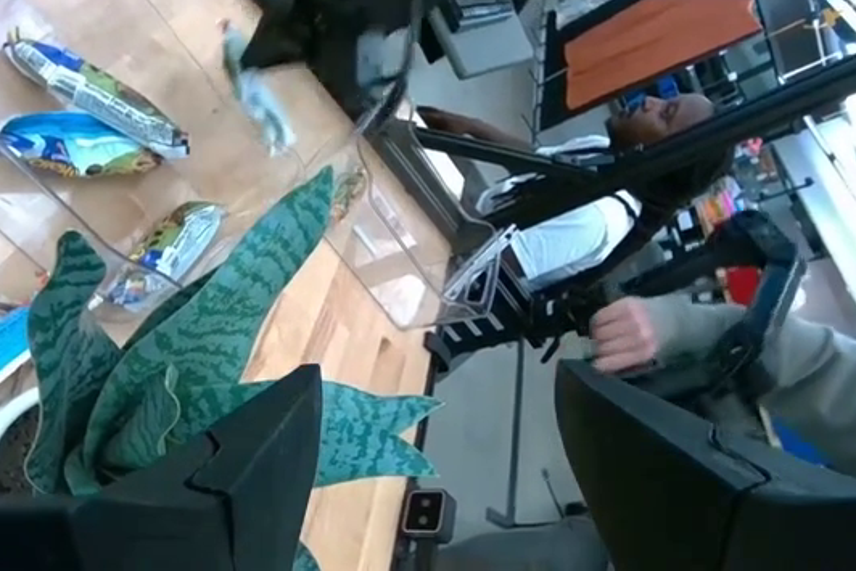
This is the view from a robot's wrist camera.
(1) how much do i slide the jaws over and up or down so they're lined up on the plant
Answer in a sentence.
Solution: In its own frame, the gripper should go toward the plant by 96 mm to the left and 50 mm down.
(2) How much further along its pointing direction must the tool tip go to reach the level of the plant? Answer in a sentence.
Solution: The approach depth from the fingertips to the plant is about 62 mm.
